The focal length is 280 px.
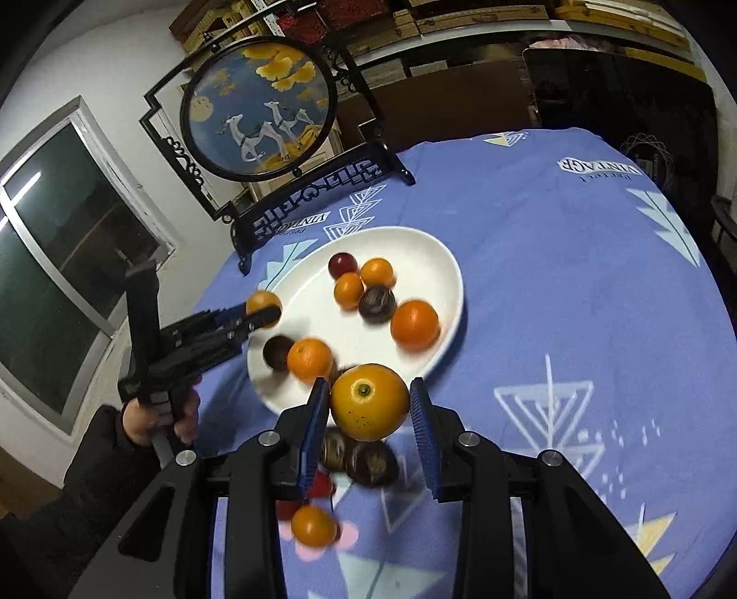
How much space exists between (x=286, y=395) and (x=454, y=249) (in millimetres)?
258

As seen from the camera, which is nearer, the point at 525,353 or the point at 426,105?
the point at 525,353

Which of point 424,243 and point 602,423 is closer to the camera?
point 602,423

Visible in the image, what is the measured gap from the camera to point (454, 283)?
257 mm

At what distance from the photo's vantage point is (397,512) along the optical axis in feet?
0.58

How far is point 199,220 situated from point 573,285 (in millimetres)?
1574

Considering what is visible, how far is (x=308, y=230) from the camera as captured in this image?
532 mm

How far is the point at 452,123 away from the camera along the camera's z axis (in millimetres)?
942

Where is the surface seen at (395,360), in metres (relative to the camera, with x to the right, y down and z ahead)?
(0.024, 0.043, 0.263)

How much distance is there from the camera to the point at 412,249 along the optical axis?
327mm

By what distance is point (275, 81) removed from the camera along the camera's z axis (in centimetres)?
36.3

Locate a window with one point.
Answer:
[45, 277]

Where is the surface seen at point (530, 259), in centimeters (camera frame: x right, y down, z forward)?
(17.6, -6.0, 27.2)

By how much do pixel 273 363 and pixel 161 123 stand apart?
5.163ft

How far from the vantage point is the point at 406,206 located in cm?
44.8

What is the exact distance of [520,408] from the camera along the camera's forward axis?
0.19m

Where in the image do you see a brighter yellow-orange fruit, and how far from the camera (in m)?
[370,400], 0.112 m

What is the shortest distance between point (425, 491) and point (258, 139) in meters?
0.59

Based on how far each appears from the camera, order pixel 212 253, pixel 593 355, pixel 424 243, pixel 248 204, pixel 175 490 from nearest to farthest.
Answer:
pixel 175 490, pixel 593 355, pixel 424 243, pixel 212 253, pixel 248 204
